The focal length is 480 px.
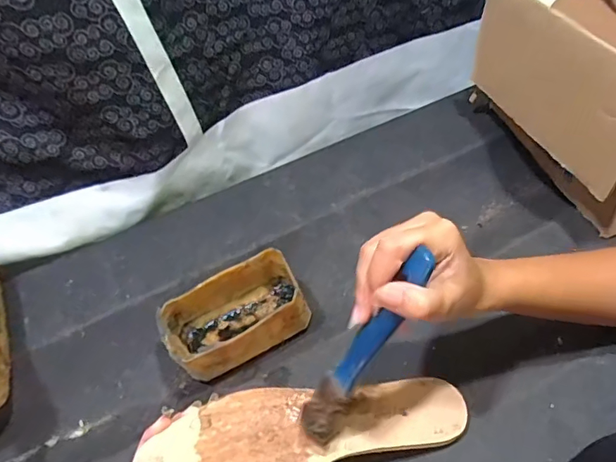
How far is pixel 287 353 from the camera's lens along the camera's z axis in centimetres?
45.3

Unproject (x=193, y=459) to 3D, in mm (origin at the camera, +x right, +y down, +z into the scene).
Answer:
(-76, 155, 333)

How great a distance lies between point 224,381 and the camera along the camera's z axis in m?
0.467

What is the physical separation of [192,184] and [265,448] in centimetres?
49.9

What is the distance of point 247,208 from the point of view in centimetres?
55.8

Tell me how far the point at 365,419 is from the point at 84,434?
27.6 cm

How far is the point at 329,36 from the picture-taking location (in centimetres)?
72.8

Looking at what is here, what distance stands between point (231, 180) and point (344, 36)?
286 millimetres

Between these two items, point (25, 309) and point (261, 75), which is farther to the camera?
point (261, 75)

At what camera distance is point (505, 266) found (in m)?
0.325

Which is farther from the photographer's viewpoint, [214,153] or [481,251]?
[214,153]

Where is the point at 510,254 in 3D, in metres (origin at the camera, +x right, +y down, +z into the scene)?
(0.207, 0.024, 0.466)

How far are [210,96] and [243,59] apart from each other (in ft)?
0.231

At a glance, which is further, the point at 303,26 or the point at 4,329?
the point at 303,26

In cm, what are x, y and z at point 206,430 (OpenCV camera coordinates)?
(-6.9, 14.1, 34.5)

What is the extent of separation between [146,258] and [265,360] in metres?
0.172

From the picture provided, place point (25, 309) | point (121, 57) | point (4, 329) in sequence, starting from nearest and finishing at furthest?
point (4, 329)
point (25, 309)
point (121, 57)

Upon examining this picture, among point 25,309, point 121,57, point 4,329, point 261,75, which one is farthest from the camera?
point 261,75

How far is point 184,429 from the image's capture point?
1.138 ft

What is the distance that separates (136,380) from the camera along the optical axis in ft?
1.617

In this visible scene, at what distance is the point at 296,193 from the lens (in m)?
0.564

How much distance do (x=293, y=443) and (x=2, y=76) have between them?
50.2cm

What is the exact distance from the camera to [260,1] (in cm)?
67.2
